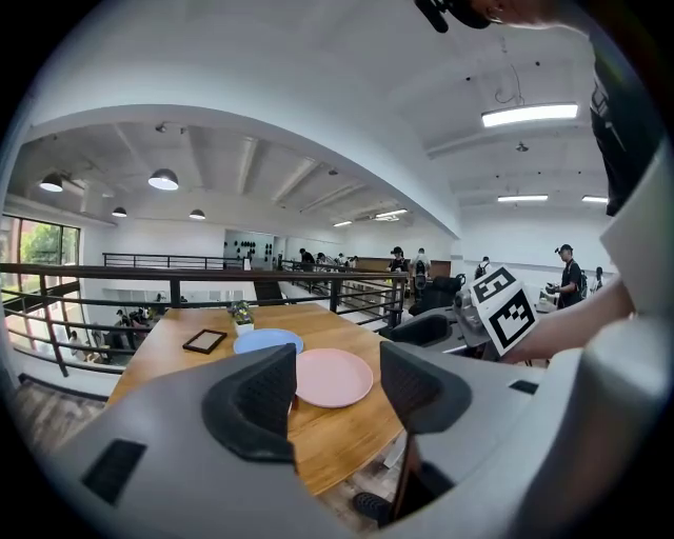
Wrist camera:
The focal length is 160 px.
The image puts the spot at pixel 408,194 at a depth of 2.1m.
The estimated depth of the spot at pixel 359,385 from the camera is 0.4m.
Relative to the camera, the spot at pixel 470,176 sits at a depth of 2.8m.
